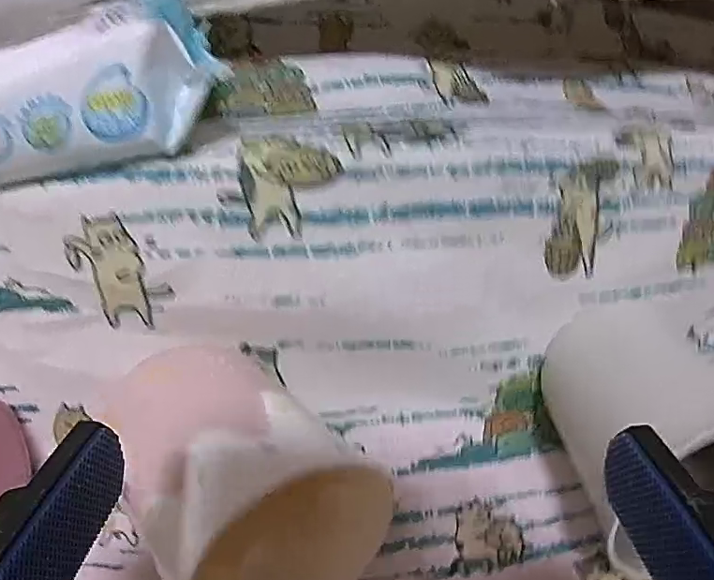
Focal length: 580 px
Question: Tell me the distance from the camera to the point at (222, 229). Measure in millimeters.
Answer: 217 mm

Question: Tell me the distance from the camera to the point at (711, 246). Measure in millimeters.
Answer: 267 mm

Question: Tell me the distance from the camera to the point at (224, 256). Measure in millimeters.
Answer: 222 mm

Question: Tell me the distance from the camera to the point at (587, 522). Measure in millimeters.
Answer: 232 mm

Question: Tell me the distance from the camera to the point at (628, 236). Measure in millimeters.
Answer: 252 mm

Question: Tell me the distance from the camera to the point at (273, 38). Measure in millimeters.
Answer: 329 mm

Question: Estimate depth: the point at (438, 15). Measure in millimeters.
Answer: 343 mm

